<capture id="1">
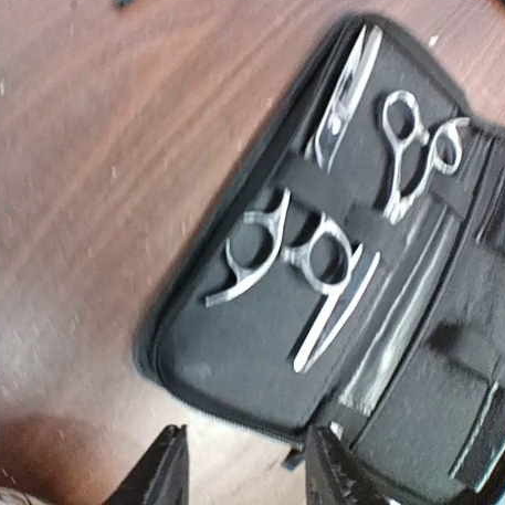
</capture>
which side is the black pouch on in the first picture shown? right
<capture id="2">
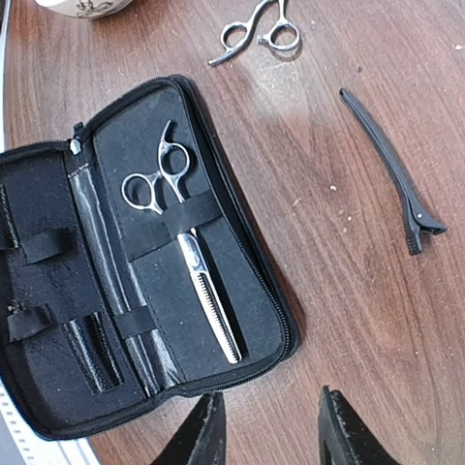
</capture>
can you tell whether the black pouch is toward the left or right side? left
